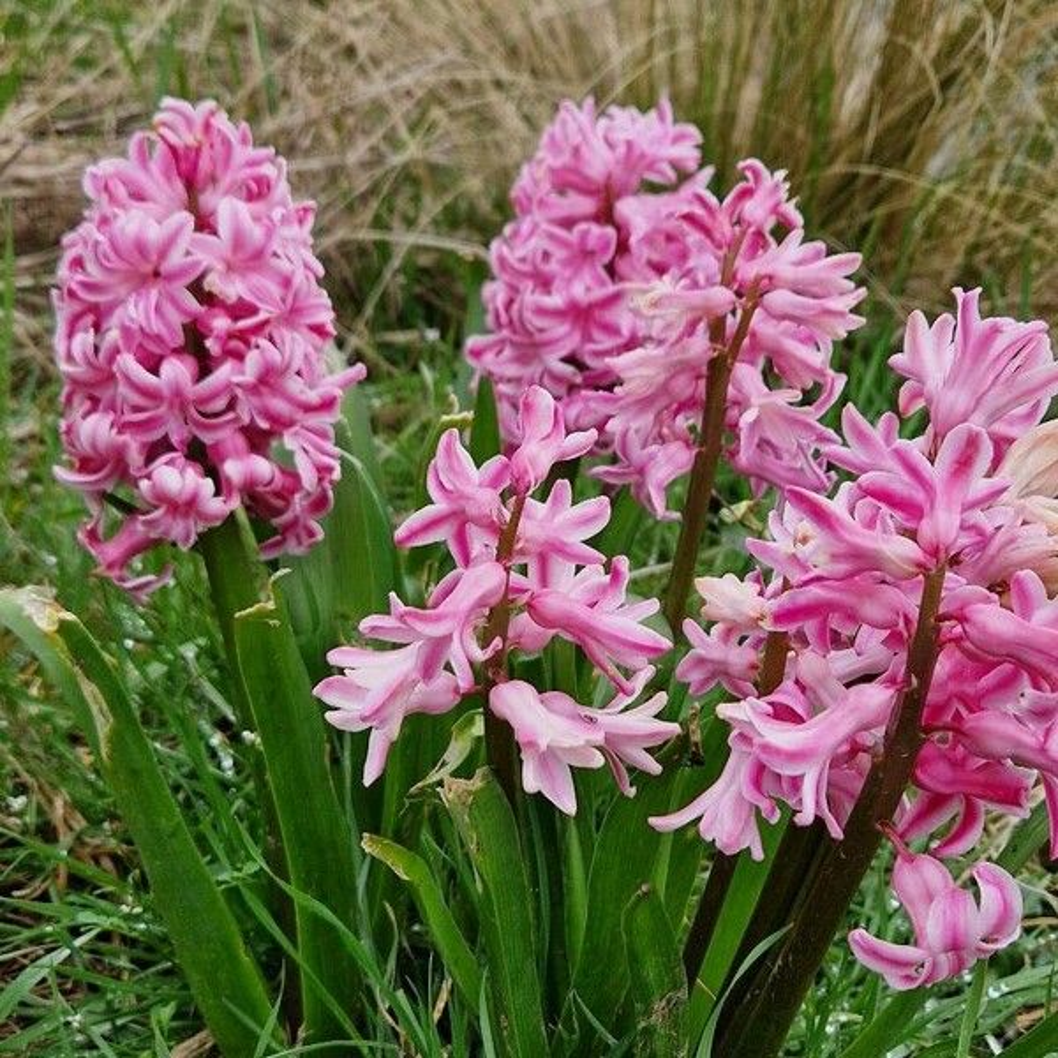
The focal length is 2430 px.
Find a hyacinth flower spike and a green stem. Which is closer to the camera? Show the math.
Hyacinth flower spike: at (510, 616), depth ≈ 61.8 cm
Green stem: at (228, 603), depth ≈ 75.9 cm
Compare the depths: 61.8 < 75.9
Closer to the camera: hyacinth flower spike
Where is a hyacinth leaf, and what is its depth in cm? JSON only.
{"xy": [302, 799], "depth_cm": 69.9}
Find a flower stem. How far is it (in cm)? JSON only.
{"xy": [730, 861], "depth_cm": 64.9}
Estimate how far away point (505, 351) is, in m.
0.88
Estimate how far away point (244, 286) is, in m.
0.74
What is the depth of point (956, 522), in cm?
56.2
